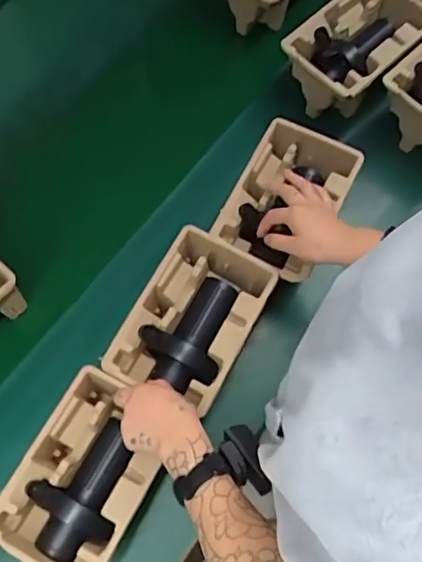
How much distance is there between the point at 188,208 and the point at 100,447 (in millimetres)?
403

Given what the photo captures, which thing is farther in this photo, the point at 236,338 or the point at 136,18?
the point at 136,18

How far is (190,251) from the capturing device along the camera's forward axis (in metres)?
0.719

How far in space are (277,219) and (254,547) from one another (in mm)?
404

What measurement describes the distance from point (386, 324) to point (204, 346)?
0.370 metres

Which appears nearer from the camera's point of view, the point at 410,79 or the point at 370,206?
the point at 410,79

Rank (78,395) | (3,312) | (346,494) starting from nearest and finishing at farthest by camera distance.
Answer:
(346,494), (78,395), (3,312)

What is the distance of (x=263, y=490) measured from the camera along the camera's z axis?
0.503 m

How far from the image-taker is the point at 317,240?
2.081ft

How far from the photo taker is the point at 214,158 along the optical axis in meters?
0.864

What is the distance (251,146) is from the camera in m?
0.879

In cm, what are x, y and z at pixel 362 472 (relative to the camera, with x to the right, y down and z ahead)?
(7.7, 9.8, 26.3)

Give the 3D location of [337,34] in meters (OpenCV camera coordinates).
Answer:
(0.192, -0.375, 0.832)

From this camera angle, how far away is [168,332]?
68.5 cm

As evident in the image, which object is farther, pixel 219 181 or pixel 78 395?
pixel 219 181

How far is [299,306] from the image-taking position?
2.808ft

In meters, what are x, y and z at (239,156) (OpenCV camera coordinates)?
(0.046, -0.202, 0.871)

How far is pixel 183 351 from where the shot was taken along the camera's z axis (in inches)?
26.32

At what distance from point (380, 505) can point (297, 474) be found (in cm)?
8.1

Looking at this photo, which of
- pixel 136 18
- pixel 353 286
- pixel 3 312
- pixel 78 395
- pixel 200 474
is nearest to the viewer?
pixel 353 286

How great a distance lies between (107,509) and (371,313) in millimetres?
407

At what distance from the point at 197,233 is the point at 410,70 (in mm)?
407

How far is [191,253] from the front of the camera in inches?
28.52
